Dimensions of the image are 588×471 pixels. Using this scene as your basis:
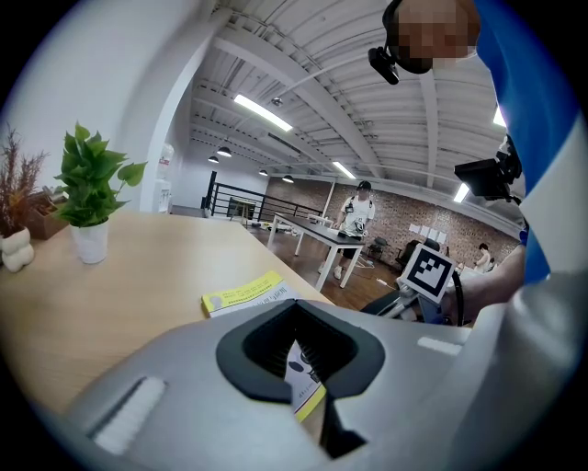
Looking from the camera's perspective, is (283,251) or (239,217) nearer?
(283,251)

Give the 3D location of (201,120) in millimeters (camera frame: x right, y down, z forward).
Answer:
(-2863, -3560, 3191)

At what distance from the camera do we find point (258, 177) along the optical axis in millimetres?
5561

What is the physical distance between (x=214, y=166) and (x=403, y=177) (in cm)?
682.4

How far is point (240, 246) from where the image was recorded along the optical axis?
55.1cm

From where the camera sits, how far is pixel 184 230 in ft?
1.69

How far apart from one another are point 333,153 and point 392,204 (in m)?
2.57

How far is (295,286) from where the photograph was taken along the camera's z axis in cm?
40.3

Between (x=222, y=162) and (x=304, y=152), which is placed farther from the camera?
(x=222, y=162)

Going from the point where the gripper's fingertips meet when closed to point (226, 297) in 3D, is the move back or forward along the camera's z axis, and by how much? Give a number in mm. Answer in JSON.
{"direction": "forward", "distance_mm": 144}

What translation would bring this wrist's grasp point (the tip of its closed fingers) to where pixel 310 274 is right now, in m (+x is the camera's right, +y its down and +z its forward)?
(0.283, 0.631, 2.046)

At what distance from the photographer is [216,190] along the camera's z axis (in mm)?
3182

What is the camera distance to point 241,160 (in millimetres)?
5097

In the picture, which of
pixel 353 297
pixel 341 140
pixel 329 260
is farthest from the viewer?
pixel 341 140

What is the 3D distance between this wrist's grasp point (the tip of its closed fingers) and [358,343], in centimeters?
6.7

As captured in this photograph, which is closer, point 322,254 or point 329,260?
point 329,260

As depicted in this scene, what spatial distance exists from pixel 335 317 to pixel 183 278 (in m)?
0.35

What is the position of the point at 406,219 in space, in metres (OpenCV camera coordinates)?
(3.617, -0.402, 3.627)

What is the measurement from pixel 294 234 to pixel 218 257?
3820mm

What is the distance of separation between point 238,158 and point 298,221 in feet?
15.49

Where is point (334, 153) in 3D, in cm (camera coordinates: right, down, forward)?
(137.5, -253.2, 397.7)

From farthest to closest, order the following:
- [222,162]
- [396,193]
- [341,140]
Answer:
[222,162], [396,193], [341,140]

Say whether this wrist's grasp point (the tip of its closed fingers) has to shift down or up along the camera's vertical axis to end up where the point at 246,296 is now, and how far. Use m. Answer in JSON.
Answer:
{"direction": "down", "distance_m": 0.088}

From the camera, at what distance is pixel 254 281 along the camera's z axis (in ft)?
1.12

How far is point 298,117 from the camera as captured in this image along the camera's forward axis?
2.68 m

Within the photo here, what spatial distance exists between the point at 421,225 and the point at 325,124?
3.95m

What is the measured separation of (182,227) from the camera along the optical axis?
53.1 centimetres
